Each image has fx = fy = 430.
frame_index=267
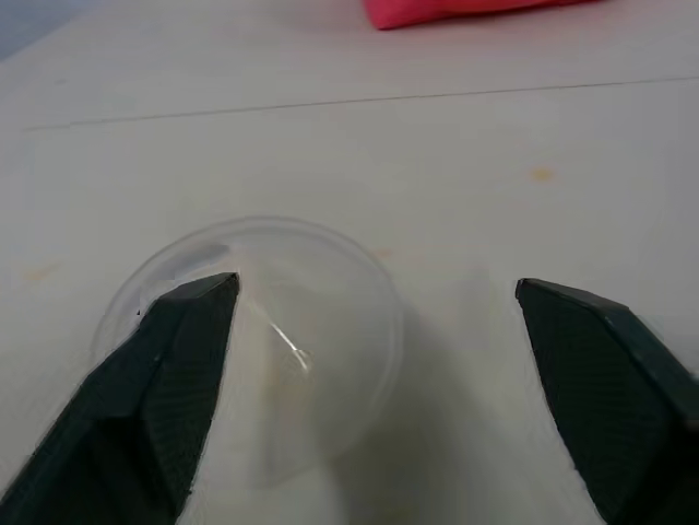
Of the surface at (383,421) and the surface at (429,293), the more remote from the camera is the surface at (429,293).
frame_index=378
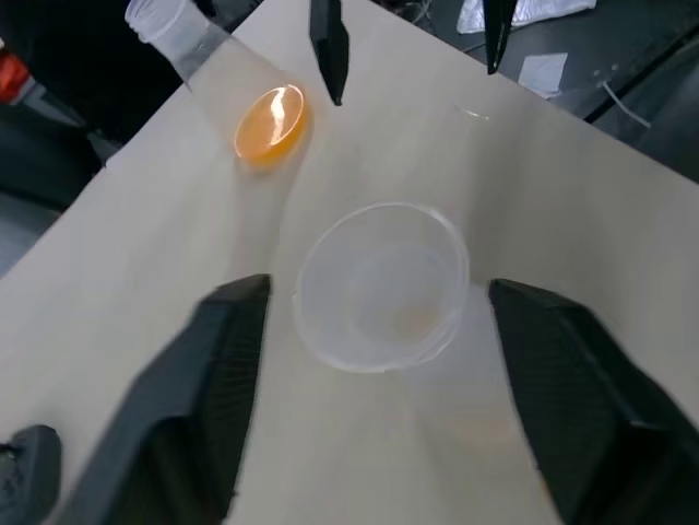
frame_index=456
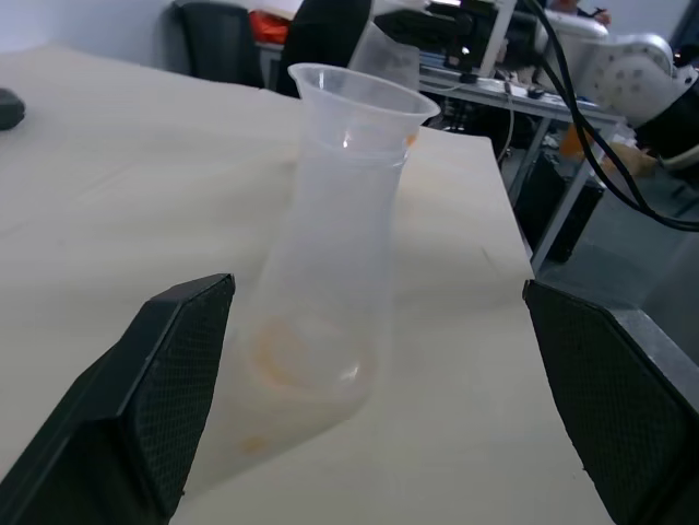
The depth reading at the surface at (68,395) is 2.3 inches.
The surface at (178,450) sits 2.7 inches from the camera.
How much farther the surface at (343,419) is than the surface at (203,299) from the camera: 5.4 inches.
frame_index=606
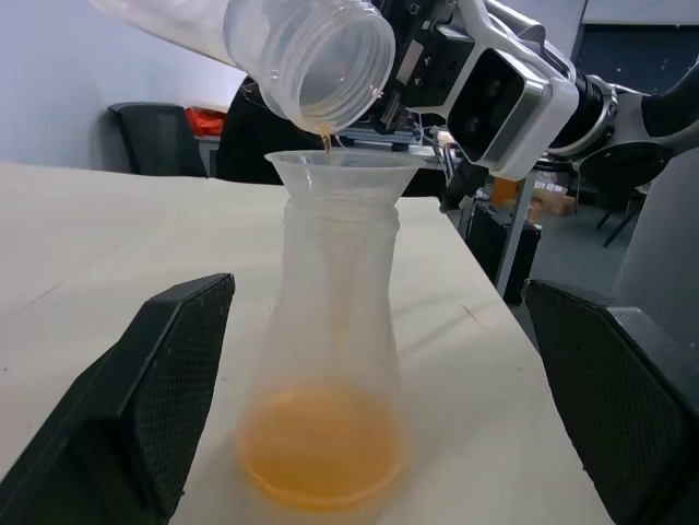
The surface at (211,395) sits 3.4 inches from the camera.
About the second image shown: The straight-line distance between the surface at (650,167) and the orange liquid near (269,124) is 13.7 inches.
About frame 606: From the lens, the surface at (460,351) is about 12.9 inches away.
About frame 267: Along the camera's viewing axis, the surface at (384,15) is 14.3 inches out.
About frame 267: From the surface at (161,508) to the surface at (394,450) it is 2.4 inches.
